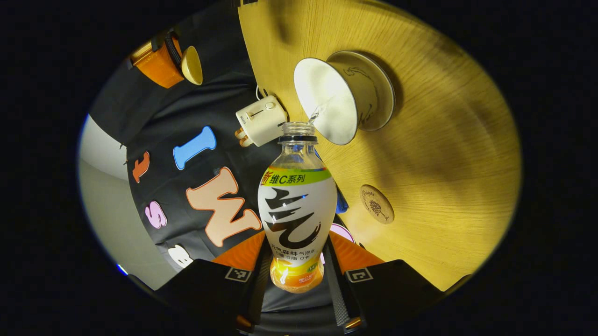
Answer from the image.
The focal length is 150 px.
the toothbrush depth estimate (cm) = no toothbrush in this image
round wooden coaster (x, y) = [376, 204]
